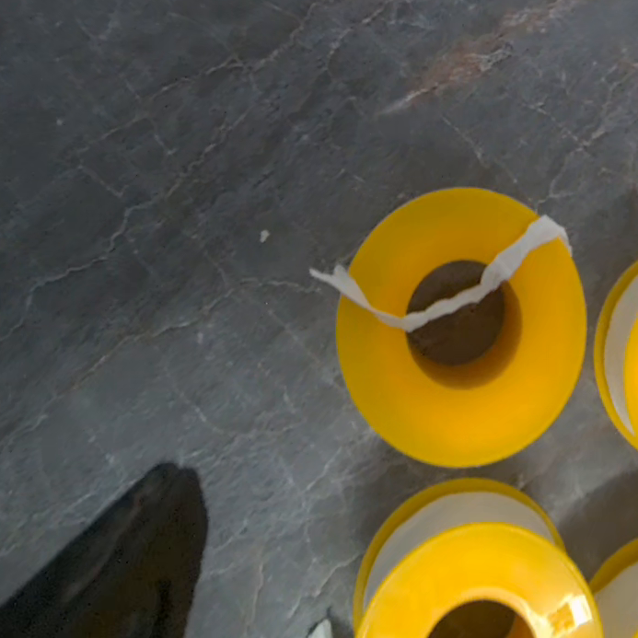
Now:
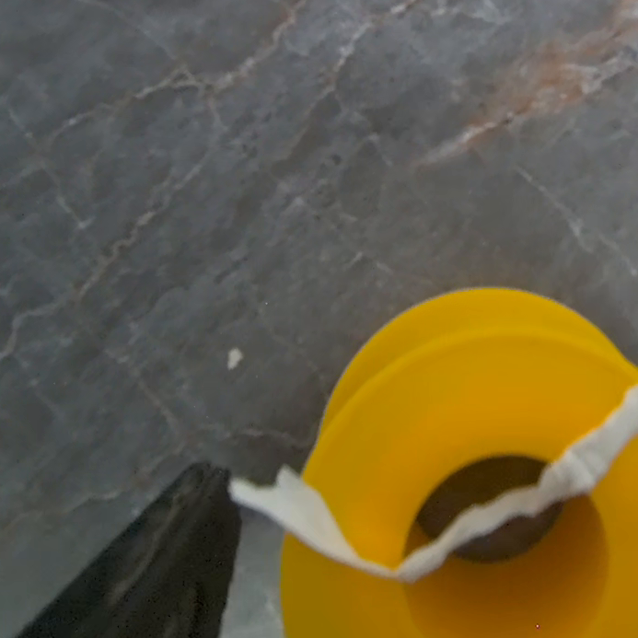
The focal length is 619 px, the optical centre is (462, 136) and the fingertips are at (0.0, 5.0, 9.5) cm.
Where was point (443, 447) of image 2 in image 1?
[426, 255]
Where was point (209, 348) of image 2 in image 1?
[248, 229]
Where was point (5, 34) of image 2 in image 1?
[125, 35]
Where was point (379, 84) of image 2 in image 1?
[355, 65]
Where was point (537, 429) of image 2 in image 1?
[479, 245]
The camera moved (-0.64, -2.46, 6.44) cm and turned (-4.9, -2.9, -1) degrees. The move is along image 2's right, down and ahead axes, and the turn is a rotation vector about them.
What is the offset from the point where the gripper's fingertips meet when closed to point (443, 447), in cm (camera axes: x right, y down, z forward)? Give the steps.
In image 1: (426, 255)
Lens distortion: small
Corrected for the turn = (426, 255) rotated by (4.9, 2.9, 1) degrees = (456, 200)
Disparity in y = 200 − 447 = -247 px
Pixels from centre = 200 − 136 = 64 px
Depth = (focal length × move down − pixels from centre × move ahead) ÷ disparity = (619 × (-2.46) − 64 × 6.44) ÷ (-247) = (-1522.74 − 412.16) ÷ (-247) = -1934.9 ÷ (-247) = 7.8 cm
Right of the camera ≈ -0.2 cm
Down from the camera ≈ 3.7 cm
From the fingertips = (right, down, depth) − fingertips = (-0.2, 3.7, 7.8) − (0.0, 5.0, 9.5) = (-0.2, -1.3, -1.7) cm
Between the fingers? no
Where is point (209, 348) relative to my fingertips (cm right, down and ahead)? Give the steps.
In image 1: (248, 229)
Lens distortion: small
Corrected for the turn = (248, 229) rotated by (4.9, 2.9, 1) degrees = (283, 171)
Disparity in y = 171 − 348 = -177 px
Pixels from centre = 171 − 136 = 35 px
Depth = (focal length × move down − pixels from centre × move ahead) ÷ disparity = (619 × (-2.46) − 35 × 6.44) ÷ (-177) = (-1522.74 − 225.4) ÷ (-177) = -1748.14 ÷ (-177) = 9.9 cm
Right of the camera ≈ -4.0 cm
Down from the camera ≈ 3.2 cm
From the fingertips = (right, down, depth) − fingertips = (-4.0, 3.2, 9.9) − (0.0, 5.0, 9.5) = (-4.0, -1.8, 0.4) cm
Between the fingers? maybe
